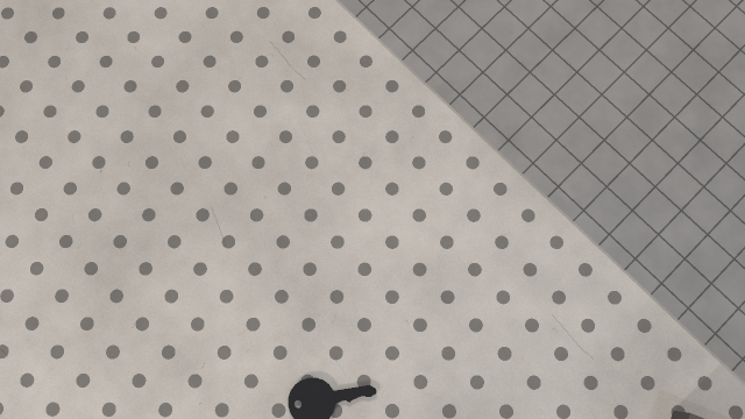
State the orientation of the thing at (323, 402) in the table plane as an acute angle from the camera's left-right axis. around 28°
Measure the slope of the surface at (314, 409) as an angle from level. around 0°
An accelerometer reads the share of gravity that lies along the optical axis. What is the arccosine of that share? around 11°
